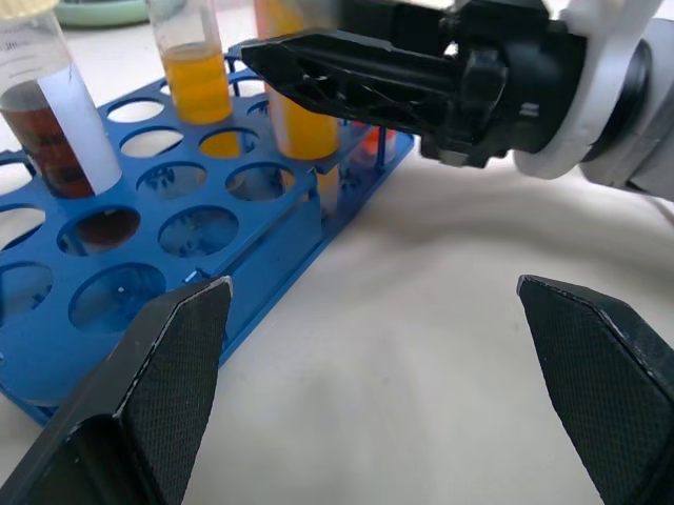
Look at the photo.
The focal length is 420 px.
[INFO] camera depth of point (58, 320) (cm): 11.9
[INFO] camera depth of point (572, 338) (cm): 8.0
[INFO] camera depth of point (136, 196) (cm): 16.1
[INFO] camera depth of point (654, 116) (cm): 13.7
